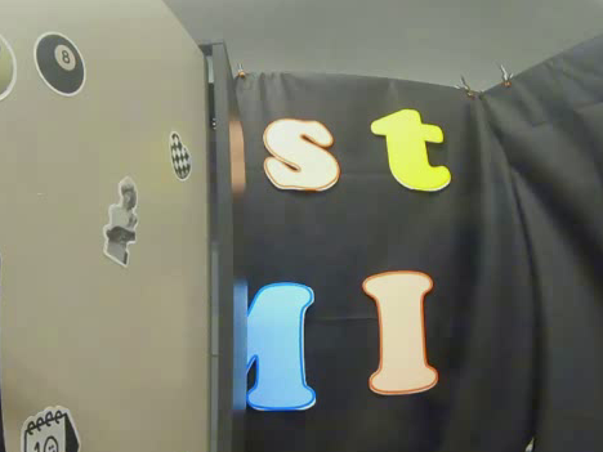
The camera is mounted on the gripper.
1. What distance separates pixel x=165, y=45 from the camera, in cm? Reply in plain English.
The camera is 34.5 cm from pixel x=165, y=45.
2. In this image, which is closer: pixel x=94, y=388 or pixel x=159, y=303? Reply in plain English.
pixel x=94, y=388
3. Which is the more faraway one, pixel x=58, y=334 or pixel x=518, y=278? Reply in plain English.
The more distant is pixel x=518, y=278.
4. Work out how far pixel x=286, y=251 is from the camera's viewpoint. I need it in cm. Reply in plain English.
I'd estimate 87.8 cm.
5. How far are pixel x=58, y=334 and pixel x=159, y=303 from each other, in cm? Reply in plain English.
10.5 cm or so.
